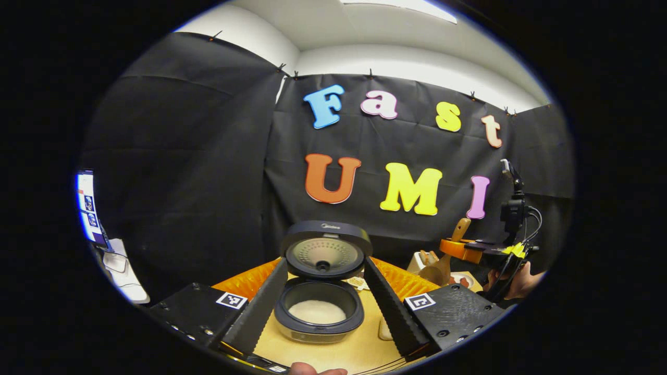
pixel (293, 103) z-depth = 974mm
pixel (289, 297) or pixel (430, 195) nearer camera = Pixel (289, 297)
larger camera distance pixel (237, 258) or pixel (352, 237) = Pixel (237, 258)
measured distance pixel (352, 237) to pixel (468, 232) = 885mm
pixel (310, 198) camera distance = 976mm
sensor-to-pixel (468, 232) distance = 714mm
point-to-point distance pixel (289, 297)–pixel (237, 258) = 639mm
